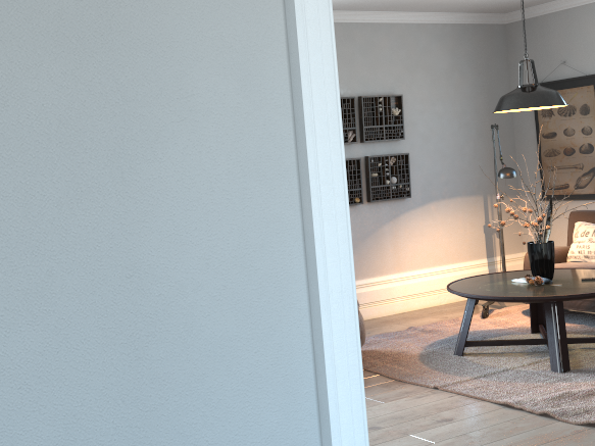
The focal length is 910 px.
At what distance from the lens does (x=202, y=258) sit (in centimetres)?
208

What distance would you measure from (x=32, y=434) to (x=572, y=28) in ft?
24.8

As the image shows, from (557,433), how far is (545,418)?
0.25 m

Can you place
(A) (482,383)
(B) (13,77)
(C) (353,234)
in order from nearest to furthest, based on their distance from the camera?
1. (B) (13,77)
2. (A) (482,383)
3. (C) (353,234)

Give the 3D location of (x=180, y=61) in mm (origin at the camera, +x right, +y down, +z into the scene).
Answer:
(-267, -368, 2042)

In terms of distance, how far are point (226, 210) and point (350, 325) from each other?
448mm

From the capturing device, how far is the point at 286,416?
2.20m

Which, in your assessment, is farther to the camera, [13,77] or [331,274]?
[331,274]

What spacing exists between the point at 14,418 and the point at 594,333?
5623mm

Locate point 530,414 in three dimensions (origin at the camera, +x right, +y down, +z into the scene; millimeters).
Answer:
(1228, 1012, 4876)

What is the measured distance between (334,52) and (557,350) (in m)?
3.94

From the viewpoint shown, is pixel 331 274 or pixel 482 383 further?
pixel 482 383

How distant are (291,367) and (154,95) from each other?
0.73 m

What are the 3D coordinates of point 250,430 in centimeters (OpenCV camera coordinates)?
(-11, 49, 215)

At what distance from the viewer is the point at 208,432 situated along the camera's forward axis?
2.09m

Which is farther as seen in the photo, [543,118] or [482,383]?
[543,118]

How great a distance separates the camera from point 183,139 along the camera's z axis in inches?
80.6

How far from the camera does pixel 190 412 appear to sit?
2.06 metres

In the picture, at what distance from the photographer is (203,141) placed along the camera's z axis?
81.7 inches

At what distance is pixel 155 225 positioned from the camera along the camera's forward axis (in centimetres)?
201

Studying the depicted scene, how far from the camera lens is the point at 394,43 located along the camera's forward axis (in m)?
8.31

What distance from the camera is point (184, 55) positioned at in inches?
80.6

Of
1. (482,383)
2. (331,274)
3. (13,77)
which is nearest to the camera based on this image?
(13,77)
